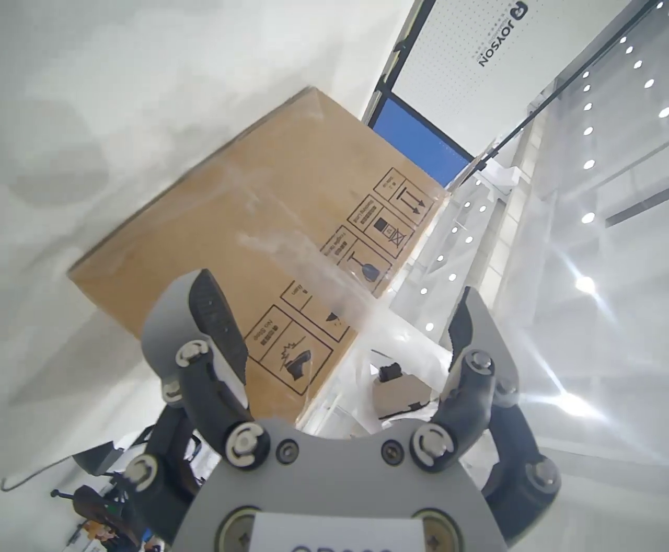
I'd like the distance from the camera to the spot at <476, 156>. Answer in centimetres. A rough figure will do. 213 cm
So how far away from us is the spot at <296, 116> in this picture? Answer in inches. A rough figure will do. 8 in
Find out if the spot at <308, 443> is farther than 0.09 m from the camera nope
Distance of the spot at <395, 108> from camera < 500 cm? yep
